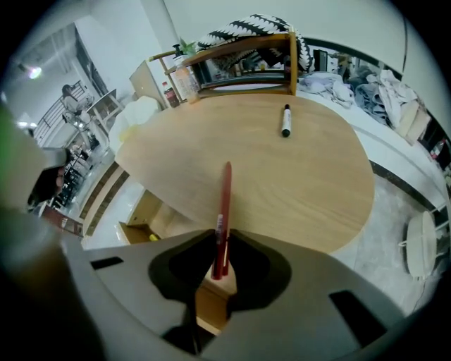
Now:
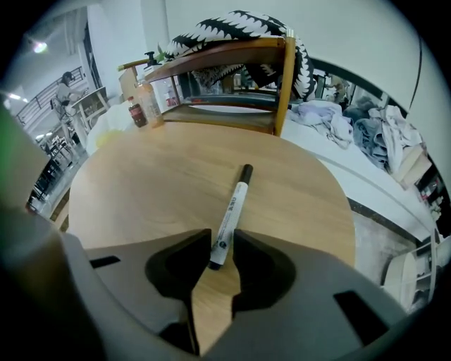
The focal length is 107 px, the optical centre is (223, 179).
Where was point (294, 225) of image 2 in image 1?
[316, 124]
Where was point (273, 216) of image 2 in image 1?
[303, 121]
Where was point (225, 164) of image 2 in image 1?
[267, 107]
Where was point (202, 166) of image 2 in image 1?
[254, 109]
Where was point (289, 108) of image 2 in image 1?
[297, 81]
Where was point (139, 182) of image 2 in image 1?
[210, 122]
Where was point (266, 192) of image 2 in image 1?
[296, 114]
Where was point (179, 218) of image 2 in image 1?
[254, 126]
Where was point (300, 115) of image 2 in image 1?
[307, 85]
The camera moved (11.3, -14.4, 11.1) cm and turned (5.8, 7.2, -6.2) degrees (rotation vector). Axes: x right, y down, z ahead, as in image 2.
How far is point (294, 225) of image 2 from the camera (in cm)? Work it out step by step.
Same point in image 1: (316, 124)
Lens distortion: too large to triangulate
Estimated depth ≈ 11.4 cm
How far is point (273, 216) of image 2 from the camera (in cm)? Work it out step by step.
Same point in image 1: (303, 121)
Lens distortion: too large to triangulate
Estimated depth ≈ 12.6 cm
